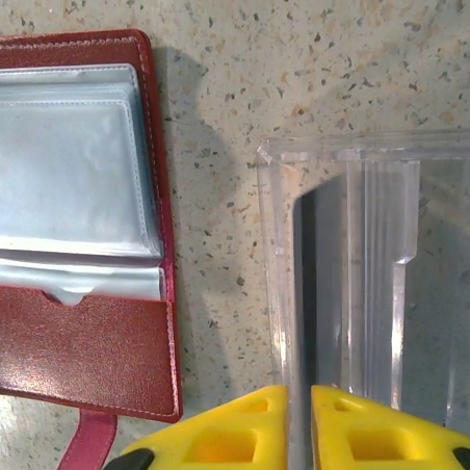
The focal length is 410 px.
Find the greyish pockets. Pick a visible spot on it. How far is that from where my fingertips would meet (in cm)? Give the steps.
Where the fingertips would meet: pixel (299, 405), depth ≈ 9.3 cm
Greyish pockets: pixel (58, 166), depth ≈ 15.0 cm
Ahead = object depth − fingertip depth = 15.0 − 9.3 = 5.7 cm
Right of the fingertips ≈ -8.9 cm
Down from the fingertips ≈ -6.7 cm
Straight-line distance = √(ahead² + right² + down²) = √(5.7² + (-8.9)² + (-6.7)²) = 12.5 cm
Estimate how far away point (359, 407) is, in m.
0.078
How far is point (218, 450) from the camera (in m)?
0.072
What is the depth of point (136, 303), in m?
0.169
